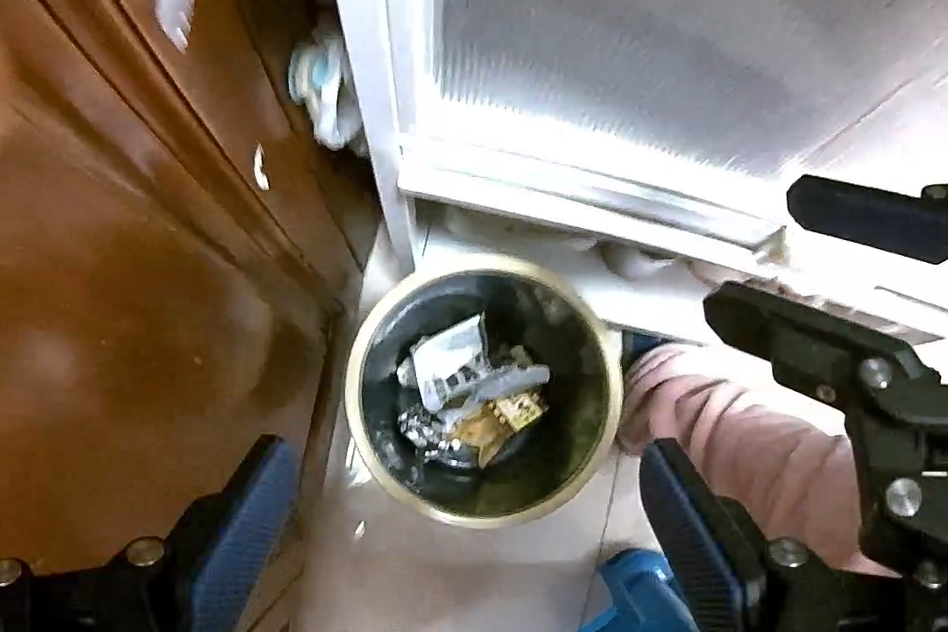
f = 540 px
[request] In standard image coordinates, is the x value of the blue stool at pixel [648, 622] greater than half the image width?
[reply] Yes.
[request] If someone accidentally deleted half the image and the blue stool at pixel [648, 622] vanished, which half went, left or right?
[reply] Right.
